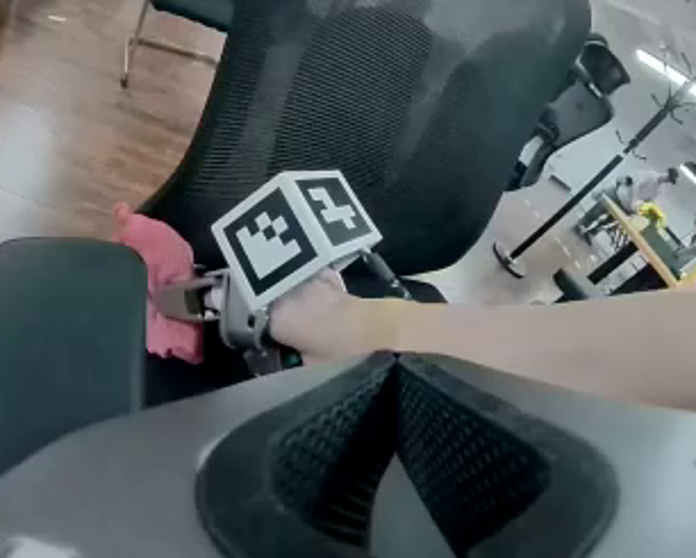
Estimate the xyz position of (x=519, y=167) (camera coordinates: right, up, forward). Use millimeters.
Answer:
(767, 477, 1357)

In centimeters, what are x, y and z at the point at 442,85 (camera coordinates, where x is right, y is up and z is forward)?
(9.5, 19.5, 30.3)

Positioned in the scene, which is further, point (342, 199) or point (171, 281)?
point (171, 281)

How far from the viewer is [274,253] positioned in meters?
0.216

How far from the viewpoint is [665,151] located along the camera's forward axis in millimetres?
2925

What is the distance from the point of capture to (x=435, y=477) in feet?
0.326

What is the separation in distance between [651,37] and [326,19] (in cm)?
440.6

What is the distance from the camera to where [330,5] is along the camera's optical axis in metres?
0.217

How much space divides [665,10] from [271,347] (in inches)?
171.30

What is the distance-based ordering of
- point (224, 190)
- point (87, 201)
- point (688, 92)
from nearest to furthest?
point (224, 190), point (87, 201), point (688, 92)

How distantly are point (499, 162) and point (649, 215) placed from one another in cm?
149.7

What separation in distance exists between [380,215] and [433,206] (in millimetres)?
72

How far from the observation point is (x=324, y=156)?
0.309 m

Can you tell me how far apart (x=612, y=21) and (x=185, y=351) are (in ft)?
15.459

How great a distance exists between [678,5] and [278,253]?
4.295 m

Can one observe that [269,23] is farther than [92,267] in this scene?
Yes

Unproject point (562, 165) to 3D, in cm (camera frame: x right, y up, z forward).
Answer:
(241.6, 119.6, 325.9)

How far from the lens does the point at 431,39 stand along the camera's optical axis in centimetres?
26.6

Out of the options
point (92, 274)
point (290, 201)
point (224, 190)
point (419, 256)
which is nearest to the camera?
point (92, 274)

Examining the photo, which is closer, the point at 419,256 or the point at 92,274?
the point at 92,274

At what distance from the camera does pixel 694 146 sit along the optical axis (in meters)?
2.637

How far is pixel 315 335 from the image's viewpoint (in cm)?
22.4

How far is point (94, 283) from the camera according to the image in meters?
0.129
